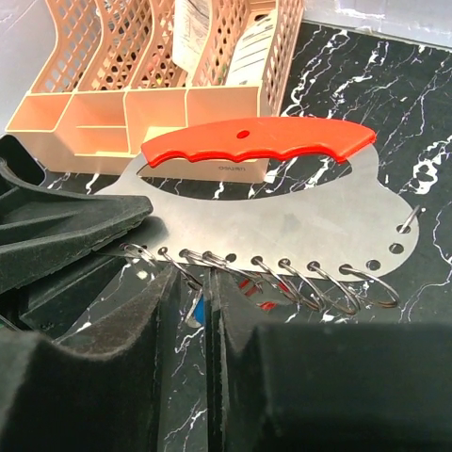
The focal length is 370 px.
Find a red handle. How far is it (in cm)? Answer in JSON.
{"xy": [282, 138], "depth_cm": 16.5}
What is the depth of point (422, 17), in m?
0.460
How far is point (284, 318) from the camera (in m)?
0.350
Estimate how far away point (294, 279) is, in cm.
12.9
